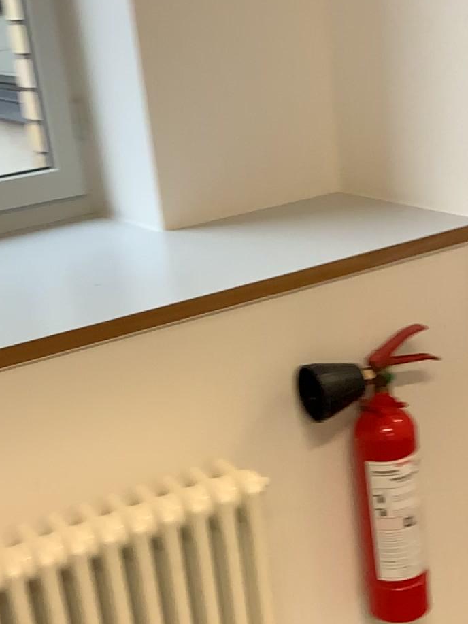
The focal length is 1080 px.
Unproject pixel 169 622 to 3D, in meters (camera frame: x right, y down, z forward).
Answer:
(-0.10, 0.47, 1.60)

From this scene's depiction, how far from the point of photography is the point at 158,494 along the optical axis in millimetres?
1583

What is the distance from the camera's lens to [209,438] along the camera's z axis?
1.73 metres

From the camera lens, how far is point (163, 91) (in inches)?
81.1

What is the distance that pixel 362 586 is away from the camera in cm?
190

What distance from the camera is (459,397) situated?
196 centimetres

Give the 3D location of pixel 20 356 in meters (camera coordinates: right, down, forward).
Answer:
(-0.30, 0.06, 1.53)

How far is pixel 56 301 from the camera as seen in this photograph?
170 cm

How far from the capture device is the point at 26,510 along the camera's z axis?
160 centimetres

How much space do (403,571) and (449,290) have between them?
0.49m

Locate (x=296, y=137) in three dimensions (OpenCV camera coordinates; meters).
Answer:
(0.13, -0.35, 2.21)

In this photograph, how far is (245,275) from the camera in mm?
1721

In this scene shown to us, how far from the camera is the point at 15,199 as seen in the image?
2258 millimetres
